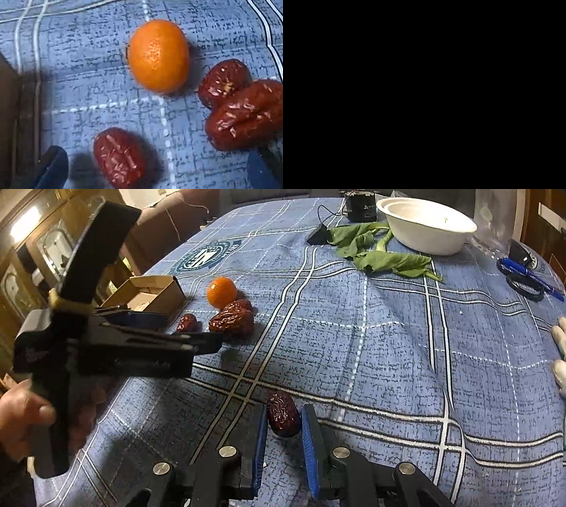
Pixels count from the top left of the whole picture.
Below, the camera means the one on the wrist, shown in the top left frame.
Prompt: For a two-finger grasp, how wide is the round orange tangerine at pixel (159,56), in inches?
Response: approximately 1.1 inches

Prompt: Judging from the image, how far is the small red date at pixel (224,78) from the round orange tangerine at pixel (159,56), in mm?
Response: approximately 33 millimeters

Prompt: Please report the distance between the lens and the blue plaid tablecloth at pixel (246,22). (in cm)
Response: approximately 15.0 centimeters

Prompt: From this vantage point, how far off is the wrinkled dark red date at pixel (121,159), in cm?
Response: approximately 10.5 centimeters

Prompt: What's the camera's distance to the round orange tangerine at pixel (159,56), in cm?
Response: approximately 11.2 centimeters

